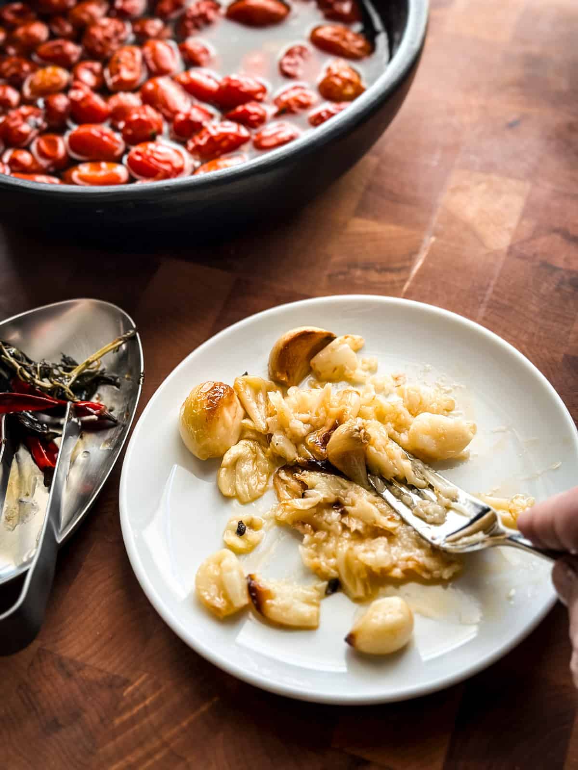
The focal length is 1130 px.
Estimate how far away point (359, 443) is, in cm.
45.6
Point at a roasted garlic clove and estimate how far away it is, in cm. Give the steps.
Location: (287, 601)
Edges: (249, 591), (318, 610)
Size in the image = sqrt((318 - 249)^2 + (610 - 591)^2) = 72 px
Real size: about 2.8 cm
Distance from the camera = focal length * real size / size in the image = 1130 * 2.8 / 72 = 43.9 cm
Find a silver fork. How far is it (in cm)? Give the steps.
Location: (458, 518)
Edges: (368, 475), (556, 558)
Size in the image = sqrt((556 - 368)^2 + (558 - 475)^2) = 206 px
Real size: about 8.0 cm
Distance from the camera = focal length * real size / size in the image = 1130 * 8.0 / 206 = 43.9 cm
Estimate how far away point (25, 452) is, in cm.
49.0
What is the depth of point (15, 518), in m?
0.471
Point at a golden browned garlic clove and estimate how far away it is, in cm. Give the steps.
Location: (296, 353)
Edges: (271, 379), (321, 329)
Size in the image = sqrt((321 - 271)^2 + (379 - 329)^2) = 71 px
Real size: about 3.1 cm
Distance from the camera = focal length * real size / size in the image = 1130 * 3.1 / 71 = 49.3 cm
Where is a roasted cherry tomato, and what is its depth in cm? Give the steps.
Location: (96, 174)
Edges: (62, 175), (128, 173)
Size in the image = sqrt((128 - 62)^2 + (175 - 173)^2) = 66 px
Real size: about 3.2 cm
Distance from the camera = focal length * real size / size in the image = 1130 * 3.2 / 66 = 54.8 cm
